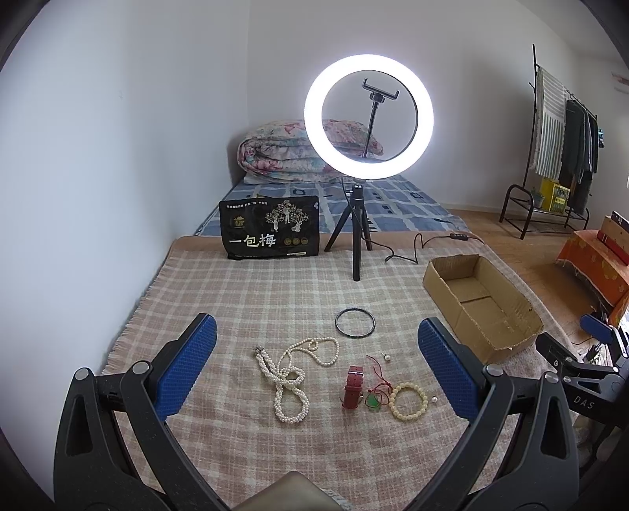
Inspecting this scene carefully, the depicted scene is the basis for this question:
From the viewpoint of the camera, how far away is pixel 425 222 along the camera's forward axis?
0.84 metres

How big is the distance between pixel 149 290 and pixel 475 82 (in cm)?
235.5

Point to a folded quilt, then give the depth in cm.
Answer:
[283, 153], 114.0 cm

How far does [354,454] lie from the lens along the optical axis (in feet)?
0.71

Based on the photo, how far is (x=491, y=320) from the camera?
0.39 meters

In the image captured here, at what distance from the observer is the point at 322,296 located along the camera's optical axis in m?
0.48

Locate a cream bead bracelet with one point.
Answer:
(409,401)

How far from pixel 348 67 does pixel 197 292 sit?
53.4 cm

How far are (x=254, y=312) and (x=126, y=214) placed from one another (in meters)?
0.34

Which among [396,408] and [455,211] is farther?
[455,211]

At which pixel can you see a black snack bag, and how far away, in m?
[269,228], 0.562 m

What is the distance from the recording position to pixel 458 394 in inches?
2.52

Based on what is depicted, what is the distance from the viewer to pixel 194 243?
622mm

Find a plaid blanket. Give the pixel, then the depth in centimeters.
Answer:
(243, 298), 45.9 centimeters

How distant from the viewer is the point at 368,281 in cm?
51.7

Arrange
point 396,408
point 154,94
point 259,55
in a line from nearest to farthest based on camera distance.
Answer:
point 396,408 < point 154,94 < point 259,55

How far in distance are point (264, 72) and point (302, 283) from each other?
1484 mm

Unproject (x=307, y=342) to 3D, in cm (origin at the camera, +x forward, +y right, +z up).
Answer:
(37.9, -1.2, -15.5)

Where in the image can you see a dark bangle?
[355, 322]

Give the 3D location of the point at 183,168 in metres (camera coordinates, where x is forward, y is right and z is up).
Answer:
(0.646, -0.408, 0.247)

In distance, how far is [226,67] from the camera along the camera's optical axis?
2.827 feet

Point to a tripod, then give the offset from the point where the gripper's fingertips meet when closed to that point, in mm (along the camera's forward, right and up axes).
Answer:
(358,220), offset (392, 94, 95)

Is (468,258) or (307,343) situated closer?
(307,343)
